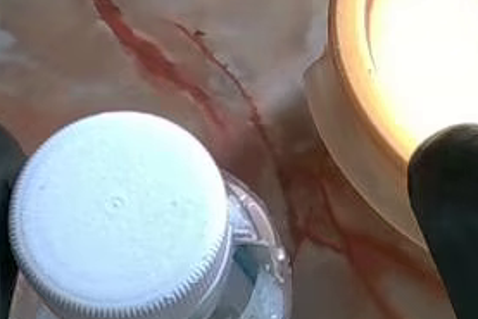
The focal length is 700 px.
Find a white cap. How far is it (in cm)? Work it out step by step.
Position in the image: (118, 209)
Opposite edges: (46, 303), (203, 145)
Apparent size = √((203 − 46)² + (303 − 145)²) = 223 px
Physical size ≈ 2.8 cm
Depth = focal length × physical size / apparent size = 700 × 2.8 / 223 = 8.8 cm
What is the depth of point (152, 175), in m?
0.089
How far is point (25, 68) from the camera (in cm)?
26.6
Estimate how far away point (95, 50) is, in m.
0.267
